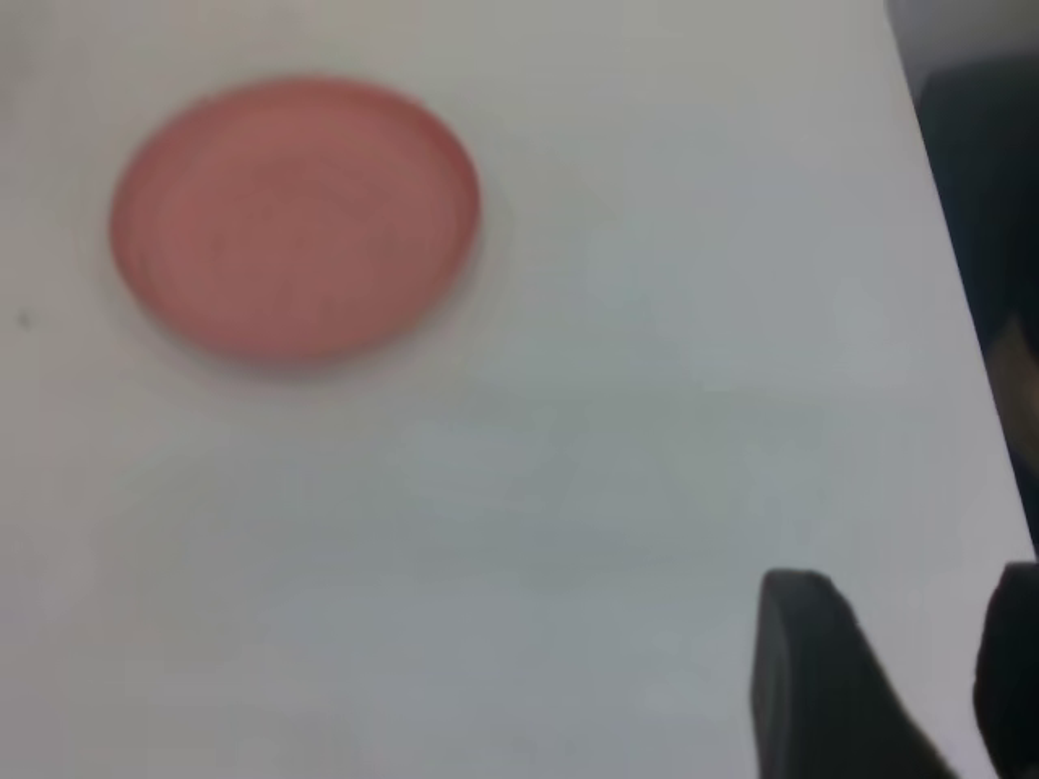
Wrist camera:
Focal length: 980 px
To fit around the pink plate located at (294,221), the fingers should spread 21.0 cm.
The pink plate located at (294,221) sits 57.4 cm from the camera.
